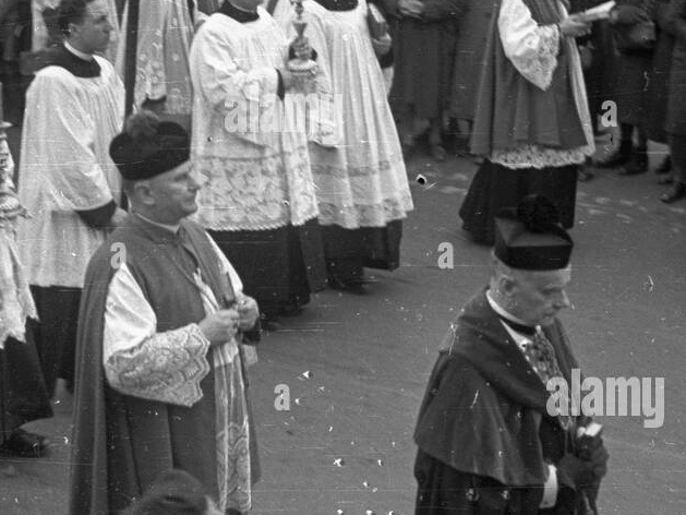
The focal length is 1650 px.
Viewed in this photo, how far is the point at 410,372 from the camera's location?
660 centimetres

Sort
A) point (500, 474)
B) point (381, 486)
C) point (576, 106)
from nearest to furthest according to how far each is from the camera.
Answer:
point (500, 474)
point (381, 486)
point (576, 106)

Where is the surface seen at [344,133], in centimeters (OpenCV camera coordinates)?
(1, -60, 801)

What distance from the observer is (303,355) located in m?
6.78

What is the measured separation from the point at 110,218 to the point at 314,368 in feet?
3.35

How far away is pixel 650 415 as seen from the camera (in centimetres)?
637

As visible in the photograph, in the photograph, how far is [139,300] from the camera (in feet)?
15.1

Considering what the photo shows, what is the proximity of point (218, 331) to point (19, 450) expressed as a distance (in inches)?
71.8

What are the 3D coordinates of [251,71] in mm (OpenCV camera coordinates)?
(-401, -814, 7202)

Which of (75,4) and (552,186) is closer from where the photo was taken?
(75,4)

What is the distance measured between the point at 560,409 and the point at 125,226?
1.33 metres

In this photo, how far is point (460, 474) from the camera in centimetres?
449

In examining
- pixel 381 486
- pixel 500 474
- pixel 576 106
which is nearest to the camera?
pixel 500 474

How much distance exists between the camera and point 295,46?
24.4 ft

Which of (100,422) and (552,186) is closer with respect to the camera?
(100,422)

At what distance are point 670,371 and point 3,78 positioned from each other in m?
2.99

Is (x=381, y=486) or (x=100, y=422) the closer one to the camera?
(x=100, y=422)

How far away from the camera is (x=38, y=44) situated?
7.48m

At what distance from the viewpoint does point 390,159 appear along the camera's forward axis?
8.08 m

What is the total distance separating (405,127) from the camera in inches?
341

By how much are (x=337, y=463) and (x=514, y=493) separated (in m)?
1.63

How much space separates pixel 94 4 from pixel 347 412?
182 centimetres

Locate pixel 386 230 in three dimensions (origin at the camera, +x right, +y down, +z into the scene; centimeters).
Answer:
(21, -13, 783)
